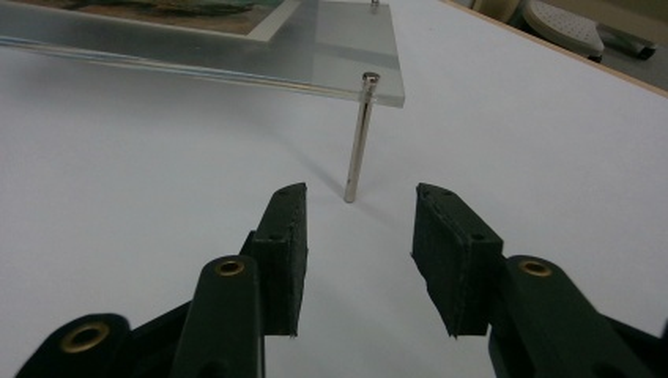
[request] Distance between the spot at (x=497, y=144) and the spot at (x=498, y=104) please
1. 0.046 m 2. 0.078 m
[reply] 1
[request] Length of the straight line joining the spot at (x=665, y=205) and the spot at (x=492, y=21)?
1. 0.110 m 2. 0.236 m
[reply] 2
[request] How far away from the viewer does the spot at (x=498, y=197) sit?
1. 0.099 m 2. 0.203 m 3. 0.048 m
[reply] 2
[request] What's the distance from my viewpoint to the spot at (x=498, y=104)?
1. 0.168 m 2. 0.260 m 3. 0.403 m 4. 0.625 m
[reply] 2
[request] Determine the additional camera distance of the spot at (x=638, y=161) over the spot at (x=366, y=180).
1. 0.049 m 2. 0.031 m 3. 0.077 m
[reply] 2
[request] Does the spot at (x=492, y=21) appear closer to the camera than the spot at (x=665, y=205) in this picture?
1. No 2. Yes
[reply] 1
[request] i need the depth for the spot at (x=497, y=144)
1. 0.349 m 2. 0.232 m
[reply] 2
